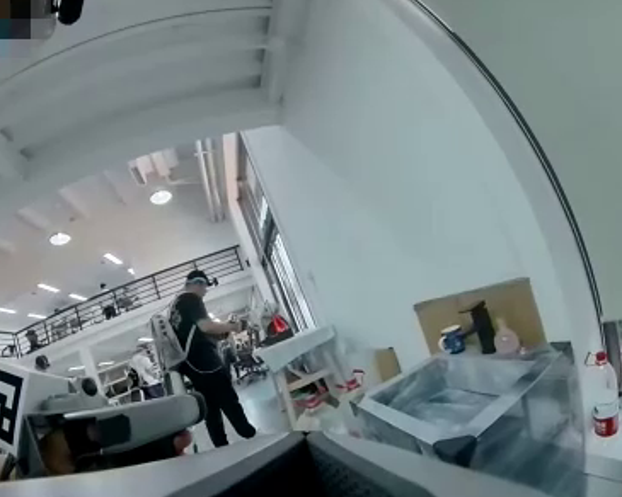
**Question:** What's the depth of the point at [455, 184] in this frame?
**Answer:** Close to 85.9 centimeters.

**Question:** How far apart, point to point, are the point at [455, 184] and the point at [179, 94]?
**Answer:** 203.1 centimeters

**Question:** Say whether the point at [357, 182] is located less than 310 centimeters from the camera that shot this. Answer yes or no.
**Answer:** Yes.

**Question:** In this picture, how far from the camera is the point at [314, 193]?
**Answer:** Depth: 200.3 centimeters.

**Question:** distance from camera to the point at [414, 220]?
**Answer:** The camera is 109.4 centimeters from the point at [414, 220].

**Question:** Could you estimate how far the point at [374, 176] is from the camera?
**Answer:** It's roughly 129.4 centimeters from the lens.

